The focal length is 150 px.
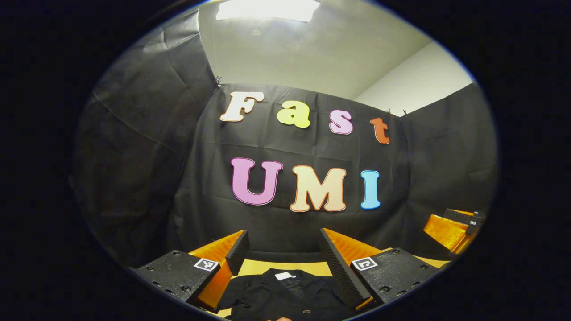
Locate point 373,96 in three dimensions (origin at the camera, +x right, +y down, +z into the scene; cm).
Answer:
(138.2, -115.4, 166.3)

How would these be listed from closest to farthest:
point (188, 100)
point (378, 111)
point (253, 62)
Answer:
1. point (188, 100)
2. point (378, 111)
3. point (253, 62)

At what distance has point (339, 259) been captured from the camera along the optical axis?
7.5 centimetres

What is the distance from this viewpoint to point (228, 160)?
0.79 m

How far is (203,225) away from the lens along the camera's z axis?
2.225ft

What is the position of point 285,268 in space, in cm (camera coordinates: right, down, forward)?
(0.3, 56.6, 48.4)

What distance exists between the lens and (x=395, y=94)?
123.3 cm

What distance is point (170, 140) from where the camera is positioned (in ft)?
1.85

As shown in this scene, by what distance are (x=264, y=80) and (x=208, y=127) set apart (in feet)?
5.69

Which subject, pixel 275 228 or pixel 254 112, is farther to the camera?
pixel 254 112

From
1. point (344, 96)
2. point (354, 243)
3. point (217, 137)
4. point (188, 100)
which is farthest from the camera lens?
point (344, 96)

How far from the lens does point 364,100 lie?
6.166 ft

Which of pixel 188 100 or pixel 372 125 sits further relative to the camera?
pixel 372 125

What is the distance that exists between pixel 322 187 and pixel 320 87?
2.08 meters

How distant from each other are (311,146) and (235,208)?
23.81 inches

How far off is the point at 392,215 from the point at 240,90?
59.21 inches

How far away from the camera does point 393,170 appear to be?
30.13 inches

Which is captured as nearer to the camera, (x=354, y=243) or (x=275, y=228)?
(x=354, y=243)

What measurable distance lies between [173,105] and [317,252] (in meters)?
1.25

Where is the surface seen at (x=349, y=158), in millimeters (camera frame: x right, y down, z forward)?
(410, -22, 832)

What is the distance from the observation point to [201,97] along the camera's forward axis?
0.77 m

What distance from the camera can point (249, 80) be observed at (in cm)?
197.8

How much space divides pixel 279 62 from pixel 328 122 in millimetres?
1566
